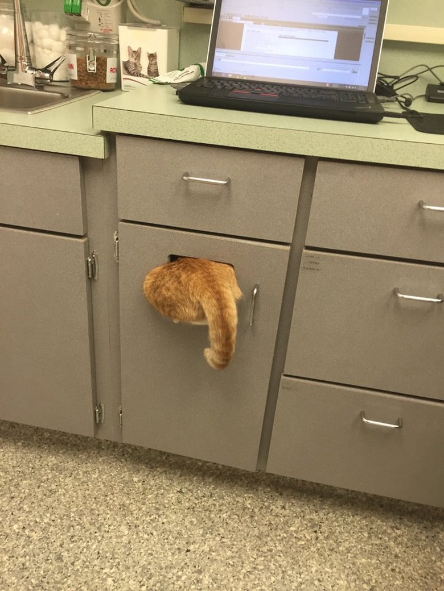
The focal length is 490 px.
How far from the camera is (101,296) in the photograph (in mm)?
1121

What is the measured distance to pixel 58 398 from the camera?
1.26 metres

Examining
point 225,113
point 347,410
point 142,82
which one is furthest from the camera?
point 142,82

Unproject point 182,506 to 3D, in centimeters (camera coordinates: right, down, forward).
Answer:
(-10, 55, 128)

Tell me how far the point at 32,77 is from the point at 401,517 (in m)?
1.53

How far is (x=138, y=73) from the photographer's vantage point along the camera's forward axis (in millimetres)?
1321

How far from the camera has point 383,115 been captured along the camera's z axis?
94cm

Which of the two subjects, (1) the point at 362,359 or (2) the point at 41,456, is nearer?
(1) the point at 362,359

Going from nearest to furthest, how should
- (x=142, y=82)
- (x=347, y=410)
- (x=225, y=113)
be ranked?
(x=225, y=113) < (x=347, y=410) < (x=142, y=82)

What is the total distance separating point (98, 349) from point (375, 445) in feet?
2.27

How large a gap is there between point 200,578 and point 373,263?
2.61 ft

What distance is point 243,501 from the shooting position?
1310 millimetres

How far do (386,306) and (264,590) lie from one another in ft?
2.26

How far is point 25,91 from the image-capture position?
1.33 meters

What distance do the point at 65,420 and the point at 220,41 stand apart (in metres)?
1.00

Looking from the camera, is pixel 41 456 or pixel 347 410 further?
pixel 41 456

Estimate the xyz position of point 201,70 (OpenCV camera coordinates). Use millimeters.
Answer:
(-53, -590, 1292)

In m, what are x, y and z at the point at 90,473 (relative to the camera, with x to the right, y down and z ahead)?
(-0.36, 0.49, 1.36)

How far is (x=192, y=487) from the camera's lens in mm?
1341

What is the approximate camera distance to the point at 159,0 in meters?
1.34

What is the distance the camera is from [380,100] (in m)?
1.16

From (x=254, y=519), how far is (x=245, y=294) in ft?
2.05
